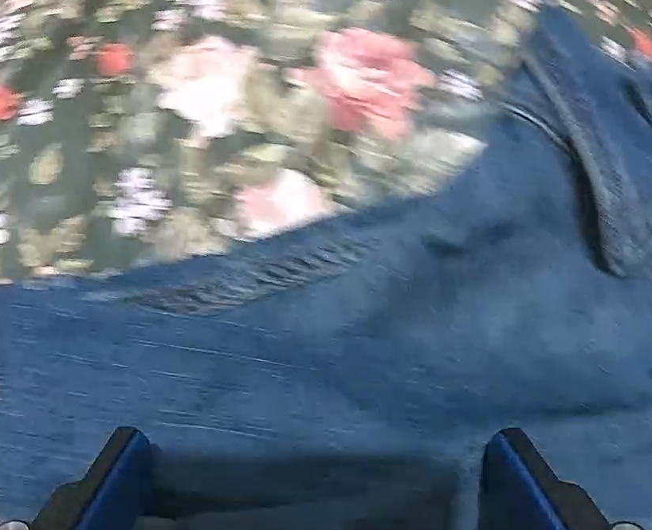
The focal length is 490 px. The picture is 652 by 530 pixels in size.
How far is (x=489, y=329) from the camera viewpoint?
0.140 m

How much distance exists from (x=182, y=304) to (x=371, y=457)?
0.235 feet

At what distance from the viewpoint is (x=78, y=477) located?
11.3cm

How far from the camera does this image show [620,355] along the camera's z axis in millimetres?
132

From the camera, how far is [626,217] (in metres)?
0.144

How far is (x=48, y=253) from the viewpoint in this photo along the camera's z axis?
17.2 centimetres

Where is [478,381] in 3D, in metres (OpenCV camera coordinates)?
(0.043, 0.032, 0.131)

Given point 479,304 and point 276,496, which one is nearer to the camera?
point 276,496

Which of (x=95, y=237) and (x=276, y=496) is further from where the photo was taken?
(x=95, y=237)

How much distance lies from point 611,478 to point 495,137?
0.113 meters

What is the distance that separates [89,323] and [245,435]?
2.24 inches

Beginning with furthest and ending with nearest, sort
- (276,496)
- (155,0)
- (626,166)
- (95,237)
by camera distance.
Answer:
(155,0)
(95,237)
(626,166)
(276,496)

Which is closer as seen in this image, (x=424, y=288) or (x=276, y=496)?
(x=276, y=496)

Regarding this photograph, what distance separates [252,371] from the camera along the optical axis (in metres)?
0.134

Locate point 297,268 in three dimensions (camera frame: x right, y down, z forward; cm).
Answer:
(-0.9, 0.1, 15.6)

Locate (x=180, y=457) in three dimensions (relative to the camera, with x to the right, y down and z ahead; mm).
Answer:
(-39, 51, 119)

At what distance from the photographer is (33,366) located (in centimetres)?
12.4

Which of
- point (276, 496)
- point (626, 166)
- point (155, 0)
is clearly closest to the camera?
point (276, 496)

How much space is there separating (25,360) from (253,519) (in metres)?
0.081

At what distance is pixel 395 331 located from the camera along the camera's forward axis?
5.51 inches

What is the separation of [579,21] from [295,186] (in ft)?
0.530

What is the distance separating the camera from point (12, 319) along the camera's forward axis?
0.421 feet

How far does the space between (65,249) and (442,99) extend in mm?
162
